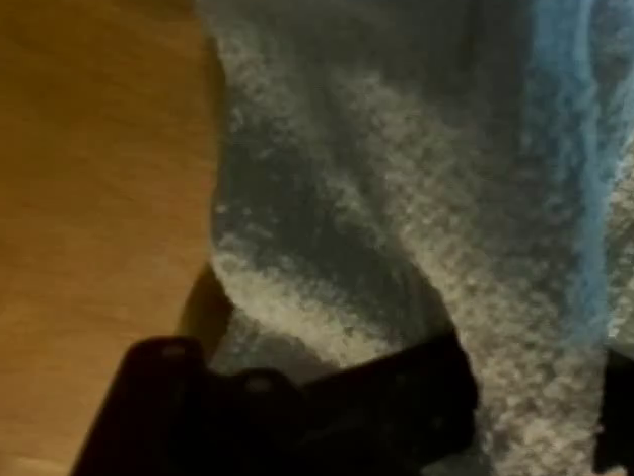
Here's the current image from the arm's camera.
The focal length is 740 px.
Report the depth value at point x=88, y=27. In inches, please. ~6.0 in
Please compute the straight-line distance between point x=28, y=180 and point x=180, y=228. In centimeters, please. ~3.7 cm
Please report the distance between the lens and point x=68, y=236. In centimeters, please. ~18.5 cm
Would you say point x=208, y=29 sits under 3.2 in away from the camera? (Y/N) N
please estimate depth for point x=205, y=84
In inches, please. ~6.4 in
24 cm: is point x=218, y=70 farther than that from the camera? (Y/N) N
